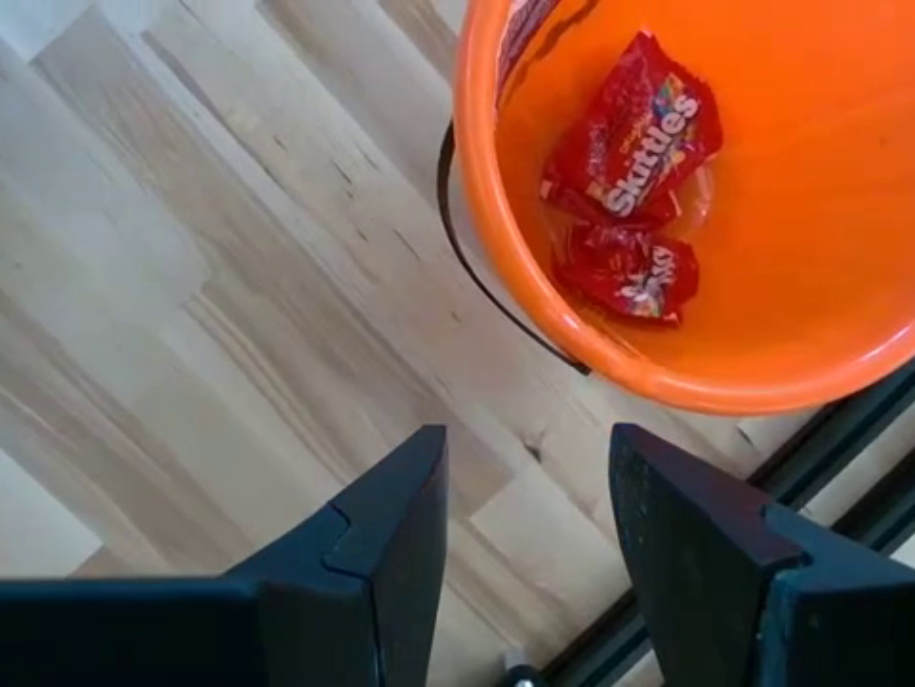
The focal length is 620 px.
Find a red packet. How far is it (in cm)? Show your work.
Pixel: (643, 140)
Edges: (588, 218), (693, 75)
Span in the image = sqrt((693 - 588)^2 + (218 - 75)^2) = 177 px
True span ≈ 7.5 cm
Depth = focal length * true span / span in the image = 620 * 7.5 / 177 = 26.3 cm
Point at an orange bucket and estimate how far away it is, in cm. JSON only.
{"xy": [875, 92], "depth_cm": 21.2}
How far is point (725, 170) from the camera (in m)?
0.285
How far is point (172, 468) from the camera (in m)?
0.291
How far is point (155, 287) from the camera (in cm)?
28.2
